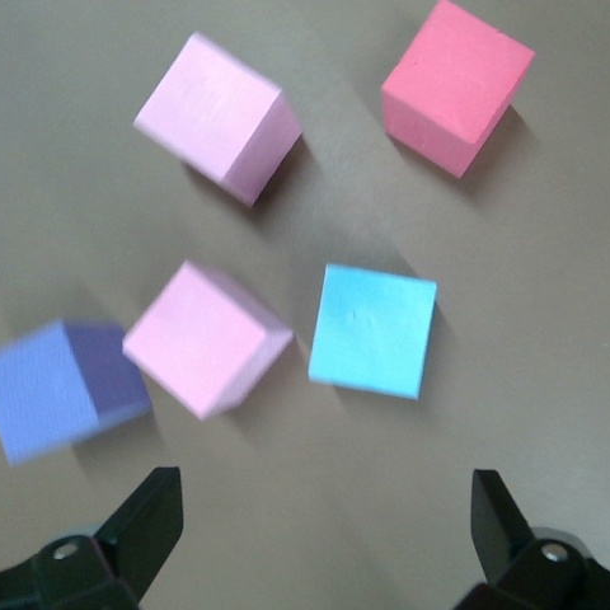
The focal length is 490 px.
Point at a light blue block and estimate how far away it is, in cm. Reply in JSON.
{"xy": [372, 332], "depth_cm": 26.1}
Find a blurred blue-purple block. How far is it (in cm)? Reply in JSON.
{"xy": [59, 389], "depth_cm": 27.6}
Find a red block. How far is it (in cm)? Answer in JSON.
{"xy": [458, 85], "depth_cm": 26.0}
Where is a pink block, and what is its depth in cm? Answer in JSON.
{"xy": [205, 337], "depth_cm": 27.0}
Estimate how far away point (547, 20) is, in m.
0.32
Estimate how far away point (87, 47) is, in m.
0.34
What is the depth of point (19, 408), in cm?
27.8
